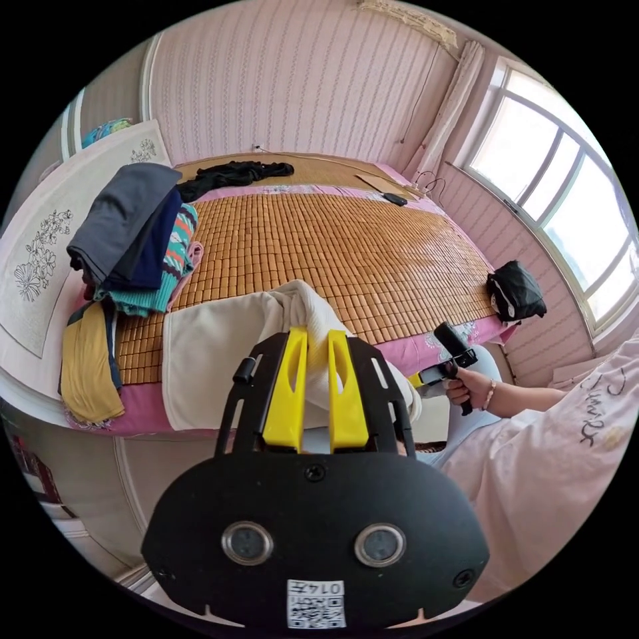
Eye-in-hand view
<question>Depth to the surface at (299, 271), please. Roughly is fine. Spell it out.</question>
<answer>fifty-four centimetres</answer>
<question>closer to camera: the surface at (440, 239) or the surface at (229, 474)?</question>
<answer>the surface at (229, 474)</answer>
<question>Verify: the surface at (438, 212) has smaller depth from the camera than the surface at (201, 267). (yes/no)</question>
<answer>no</answer>
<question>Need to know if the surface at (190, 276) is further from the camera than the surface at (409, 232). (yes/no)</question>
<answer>no</answer>
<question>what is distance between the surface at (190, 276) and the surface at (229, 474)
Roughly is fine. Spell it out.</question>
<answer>sixty centimetres</answer>
